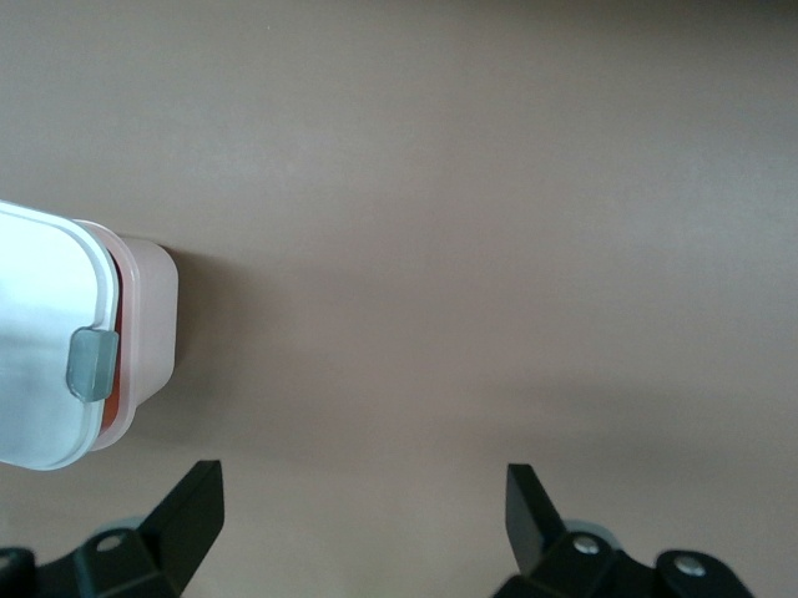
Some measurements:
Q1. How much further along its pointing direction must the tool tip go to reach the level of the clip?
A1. 28.9 cm

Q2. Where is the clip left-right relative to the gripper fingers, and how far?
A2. Left by 28.1 cm

